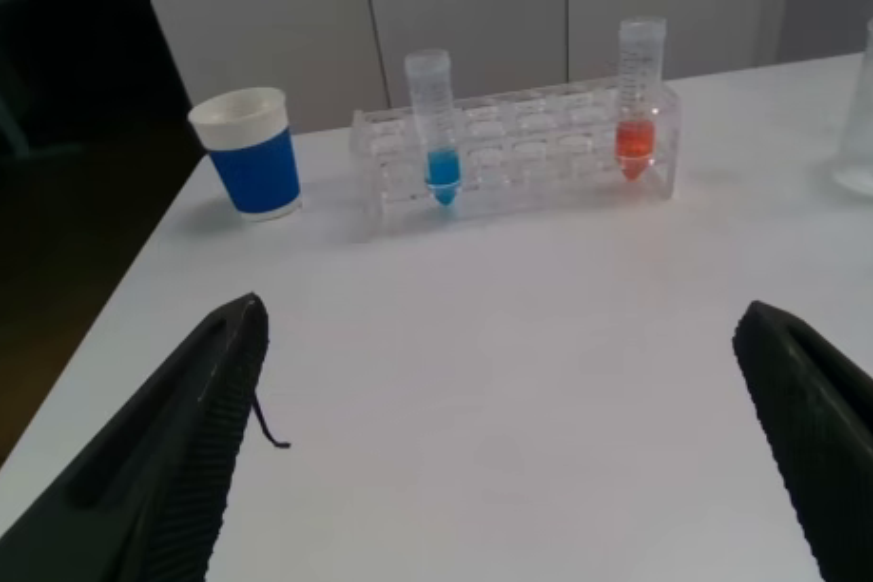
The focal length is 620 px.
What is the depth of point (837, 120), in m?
0.53
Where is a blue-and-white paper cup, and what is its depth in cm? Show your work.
Position in the image: (240, 122)
Endpoints: (234, 92), (255, 220)
Apparent size = sqrt((255 - 234)^2 + (220 - 92)^2) = 130 px
True size: about 10.6 cm
Depth = focal length * true size / apparent size = 620 * 10.6 / 130 = 50.6 cm
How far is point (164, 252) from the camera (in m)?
0.51
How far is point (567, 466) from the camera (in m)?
0.30
